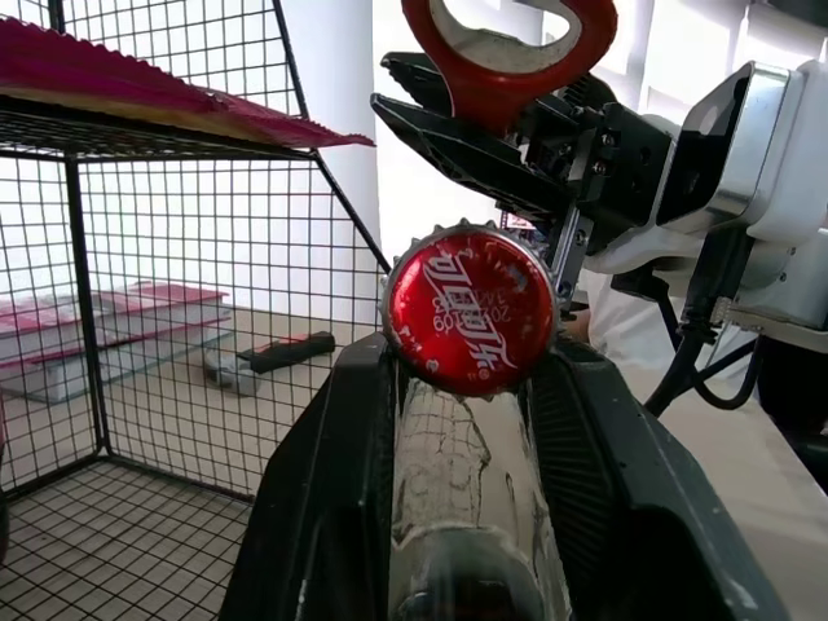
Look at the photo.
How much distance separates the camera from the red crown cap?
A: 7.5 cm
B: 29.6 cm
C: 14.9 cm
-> A: 7.5 cm
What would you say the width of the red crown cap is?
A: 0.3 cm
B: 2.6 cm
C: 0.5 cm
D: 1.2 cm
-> B: 2.6 cm
